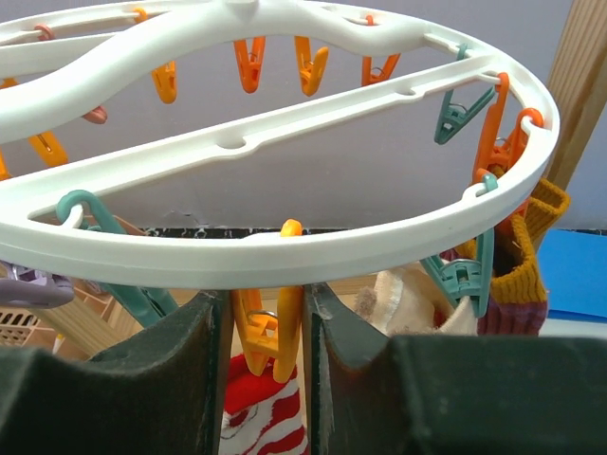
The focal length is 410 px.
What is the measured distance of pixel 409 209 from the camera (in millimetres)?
720

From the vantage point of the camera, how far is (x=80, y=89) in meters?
0.182

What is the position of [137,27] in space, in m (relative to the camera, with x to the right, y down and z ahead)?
(-0.080, -0.097, 0.196)

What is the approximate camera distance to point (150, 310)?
0.146 metres

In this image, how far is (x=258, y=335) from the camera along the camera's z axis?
137 millimetres

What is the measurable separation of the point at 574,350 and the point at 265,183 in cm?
71.0

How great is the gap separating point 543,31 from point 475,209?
0.496 metres

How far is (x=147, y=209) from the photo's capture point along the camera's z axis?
2.719ft

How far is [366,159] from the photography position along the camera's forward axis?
2.190ft

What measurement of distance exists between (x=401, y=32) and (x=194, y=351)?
0.231 m

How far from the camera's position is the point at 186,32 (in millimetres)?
202

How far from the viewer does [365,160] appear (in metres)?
0.670

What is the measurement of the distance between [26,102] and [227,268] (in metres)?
0.133

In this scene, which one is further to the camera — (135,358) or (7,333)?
(7,333)

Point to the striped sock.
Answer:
(266,421)

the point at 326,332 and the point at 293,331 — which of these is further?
the point at 293,331

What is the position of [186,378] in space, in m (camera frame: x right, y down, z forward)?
(-0.020, 0.026, 0.070)

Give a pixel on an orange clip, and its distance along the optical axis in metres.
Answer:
[270,323], 0.138 metres

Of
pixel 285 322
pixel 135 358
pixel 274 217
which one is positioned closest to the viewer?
pixel 135 358
